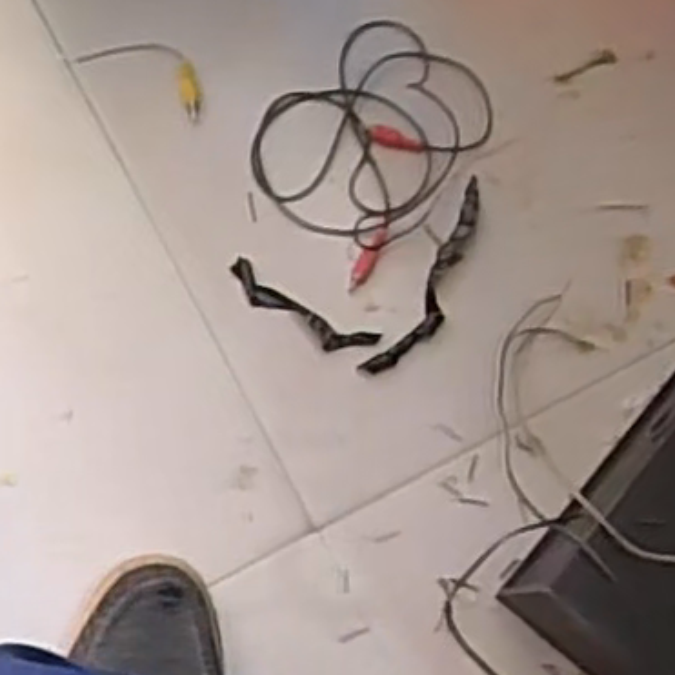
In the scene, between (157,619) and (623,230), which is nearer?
(157,619)

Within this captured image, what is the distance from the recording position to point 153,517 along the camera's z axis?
0.74m

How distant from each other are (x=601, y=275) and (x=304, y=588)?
28.2 cm

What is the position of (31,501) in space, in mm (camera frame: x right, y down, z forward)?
(-196, 105, 733)

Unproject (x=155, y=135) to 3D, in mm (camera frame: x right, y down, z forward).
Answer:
(-123, -137, 789)

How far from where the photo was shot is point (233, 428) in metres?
0.75

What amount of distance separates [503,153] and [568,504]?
0.816 feet

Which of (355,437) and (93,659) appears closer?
(93,659)

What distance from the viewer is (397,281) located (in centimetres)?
77.7

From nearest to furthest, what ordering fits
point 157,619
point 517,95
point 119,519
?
point 157,619
point 119,519
point 517,95

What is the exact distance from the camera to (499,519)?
28.55 inches

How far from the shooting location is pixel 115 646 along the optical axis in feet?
2.23

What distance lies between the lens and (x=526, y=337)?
2.545 feet

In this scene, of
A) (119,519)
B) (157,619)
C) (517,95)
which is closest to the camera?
(157,619)

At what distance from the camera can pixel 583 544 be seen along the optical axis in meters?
0.70

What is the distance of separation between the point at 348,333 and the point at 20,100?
0.27m

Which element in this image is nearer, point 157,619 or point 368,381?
point 157,619

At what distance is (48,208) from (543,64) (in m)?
0.36

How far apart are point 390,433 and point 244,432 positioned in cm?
9.4

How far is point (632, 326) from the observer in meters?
0.76

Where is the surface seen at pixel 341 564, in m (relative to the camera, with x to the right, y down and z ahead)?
(0.002, 0.144, 0.737)

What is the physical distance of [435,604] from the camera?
72.2 cm

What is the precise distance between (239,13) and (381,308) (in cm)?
23.8
